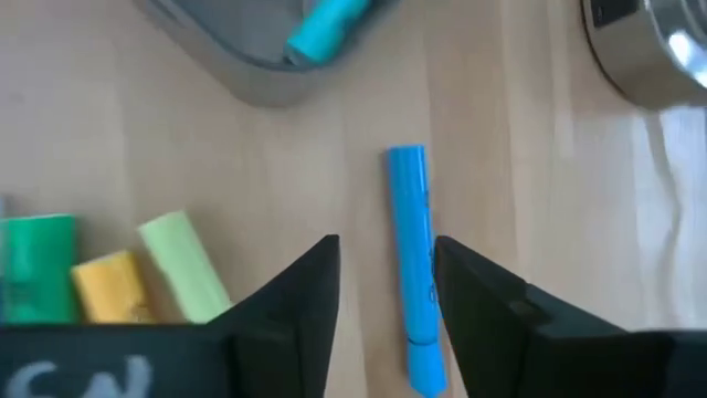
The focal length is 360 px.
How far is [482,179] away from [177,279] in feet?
0.549

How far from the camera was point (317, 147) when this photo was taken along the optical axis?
173 millimetres

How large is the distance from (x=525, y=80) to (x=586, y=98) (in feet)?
0.157

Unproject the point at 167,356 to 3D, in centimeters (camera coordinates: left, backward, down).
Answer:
(1.9, -3.6, 1.6)

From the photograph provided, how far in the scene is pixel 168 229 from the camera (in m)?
0.138

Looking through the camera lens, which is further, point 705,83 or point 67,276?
point 705,83

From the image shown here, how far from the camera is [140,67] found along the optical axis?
150 millimetres

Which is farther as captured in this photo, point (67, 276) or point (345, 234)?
point (345, 234)

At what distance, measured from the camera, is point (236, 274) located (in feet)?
0.530

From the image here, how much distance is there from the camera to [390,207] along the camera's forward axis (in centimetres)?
18.5

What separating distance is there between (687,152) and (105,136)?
36.1 centimetres

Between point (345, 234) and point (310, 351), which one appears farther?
point (345, 234)

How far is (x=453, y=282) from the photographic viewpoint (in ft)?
0.288

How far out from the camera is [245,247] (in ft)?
0.534

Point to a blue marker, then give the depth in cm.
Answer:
[409, 221], 17.4 cm

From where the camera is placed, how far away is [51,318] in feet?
0.423

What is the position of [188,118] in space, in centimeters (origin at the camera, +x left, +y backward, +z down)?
(7.0, -15.6, -3.4)

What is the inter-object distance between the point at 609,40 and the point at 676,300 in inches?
7.91
